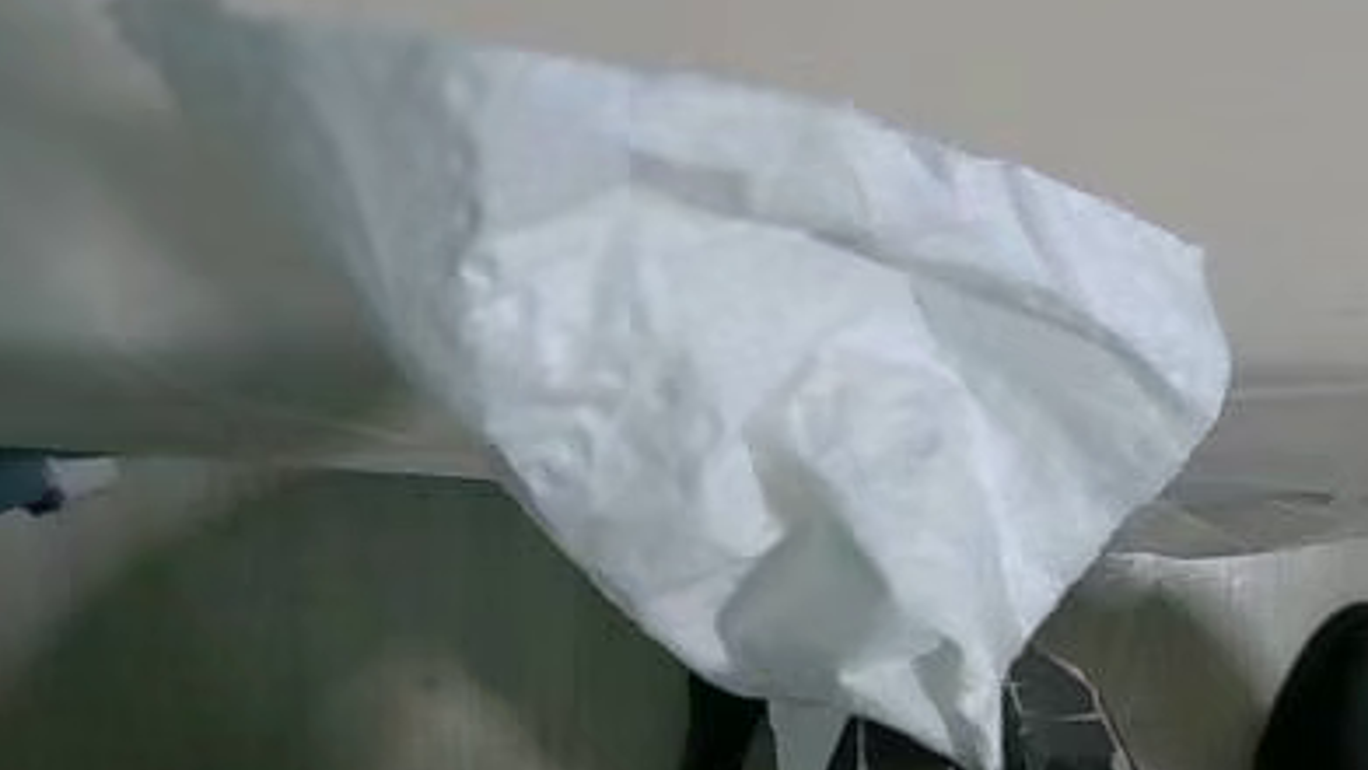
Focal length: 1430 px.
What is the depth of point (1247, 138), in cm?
24.7
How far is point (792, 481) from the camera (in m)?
0.086
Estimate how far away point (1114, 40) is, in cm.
24.5
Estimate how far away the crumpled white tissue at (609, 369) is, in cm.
8.3
